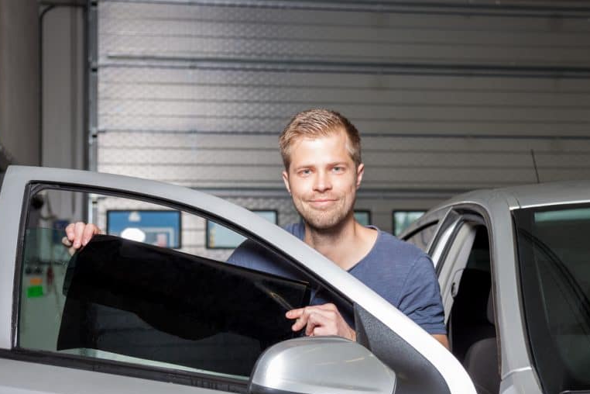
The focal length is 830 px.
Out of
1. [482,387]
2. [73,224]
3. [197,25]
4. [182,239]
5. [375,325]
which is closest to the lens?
[375,325]

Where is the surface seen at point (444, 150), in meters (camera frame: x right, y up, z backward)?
(1.93, 0.59, -10.61)

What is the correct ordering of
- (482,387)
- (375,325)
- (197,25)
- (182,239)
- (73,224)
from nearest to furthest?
(375,325)
(73,224)
(482,387)
(182,239)
(197,25)

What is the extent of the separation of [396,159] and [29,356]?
8.96 meters

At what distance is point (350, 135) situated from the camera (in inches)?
80.8

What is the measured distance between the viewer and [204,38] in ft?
33.5

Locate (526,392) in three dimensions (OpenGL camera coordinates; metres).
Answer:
(0.45, -0.38, -1.58)

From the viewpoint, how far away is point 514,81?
1071cm

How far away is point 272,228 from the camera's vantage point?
1690mm

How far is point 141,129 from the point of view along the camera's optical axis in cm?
1013

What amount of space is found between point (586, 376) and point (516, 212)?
0.57 meters

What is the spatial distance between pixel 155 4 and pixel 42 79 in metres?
1.64

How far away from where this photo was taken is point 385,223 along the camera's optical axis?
34.1 ft

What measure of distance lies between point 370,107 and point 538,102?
2245 mm

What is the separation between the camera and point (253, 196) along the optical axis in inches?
403

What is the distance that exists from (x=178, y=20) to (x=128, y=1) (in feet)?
2.07

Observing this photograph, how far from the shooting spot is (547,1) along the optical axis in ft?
35.5

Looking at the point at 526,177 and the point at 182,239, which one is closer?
the point at 182,239

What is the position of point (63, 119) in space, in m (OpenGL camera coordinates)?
(-2.81, 0.94, -10.20)

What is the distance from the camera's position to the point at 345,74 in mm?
10502

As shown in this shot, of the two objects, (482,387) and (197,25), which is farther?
(197,25)

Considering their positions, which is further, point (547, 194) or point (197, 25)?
point (197, 25)

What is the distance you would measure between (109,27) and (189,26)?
0.95 metres
